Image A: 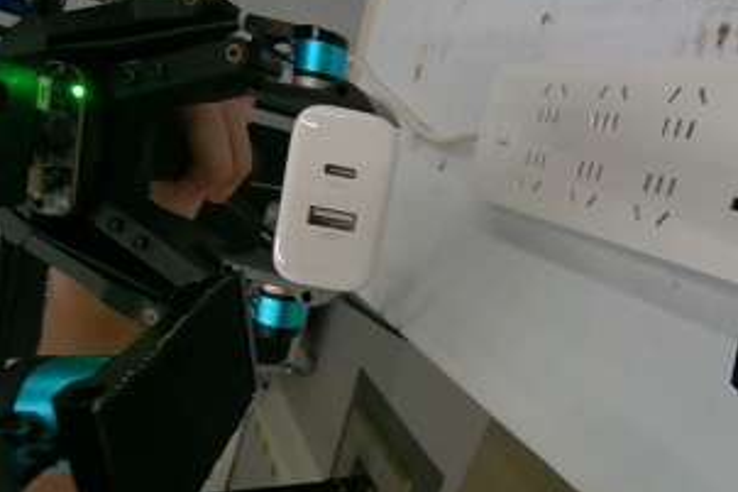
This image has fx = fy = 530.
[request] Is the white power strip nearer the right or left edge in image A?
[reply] Right
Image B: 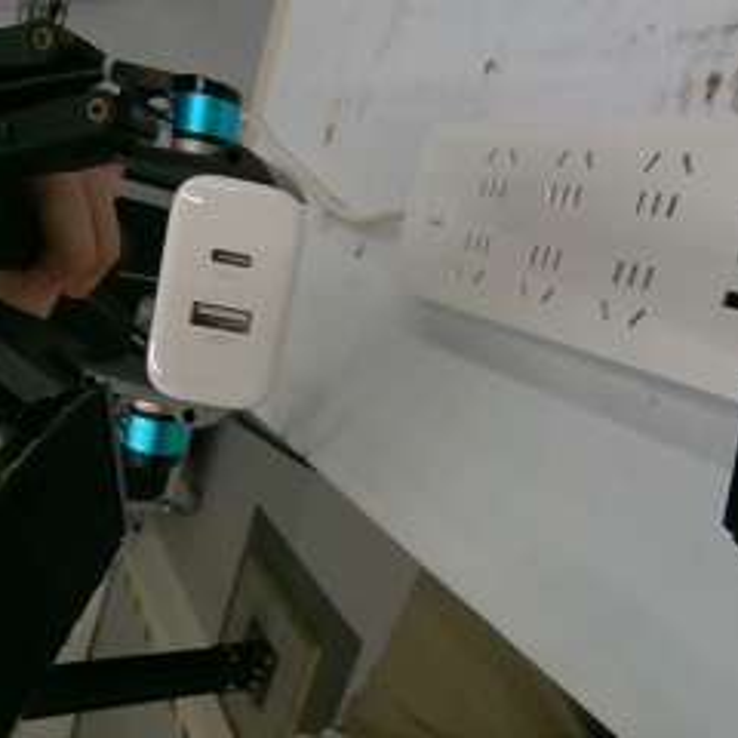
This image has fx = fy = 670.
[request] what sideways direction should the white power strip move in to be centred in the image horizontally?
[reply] Left
